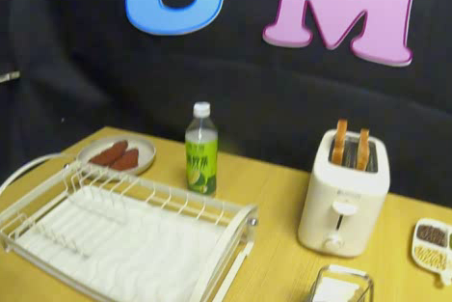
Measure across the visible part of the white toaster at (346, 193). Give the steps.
Real span ≈ 11.9 cm
Edges: (308, 184), (383, 202)
Apparent span = √((383 − 308)² + (202 − 184)²) = 77 px
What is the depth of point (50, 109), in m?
0.89
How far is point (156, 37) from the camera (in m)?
0.71
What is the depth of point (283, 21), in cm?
62.9
